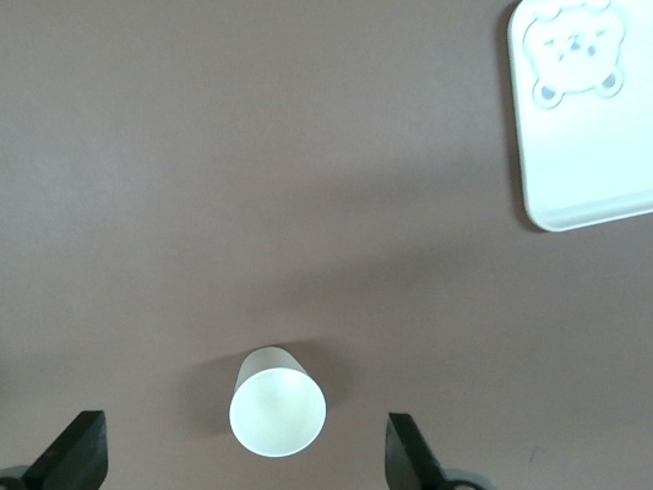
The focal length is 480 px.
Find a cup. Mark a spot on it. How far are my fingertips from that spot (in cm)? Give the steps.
Where the fingertips would meet: at (246, 438), depth: about 16.4 cm
Cup: at (278, 403), depth: about 38.1 cm
Ahead = object depth - fingertip depth = 38.1 - 16.4 = 21.7 cm
Right of the fingertips: about 1.3 cm
Down from the fingertips: about 5.4 cm
Straight-line distance = sqrt(ahead^2 + right^2 + down^2) = sqrt(21.7^2 + 1.3^2 + 5.4^2) = 22.4 cm
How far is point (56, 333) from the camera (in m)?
0.436
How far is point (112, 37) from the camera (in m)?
0.403
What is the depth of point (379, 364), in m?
0.472
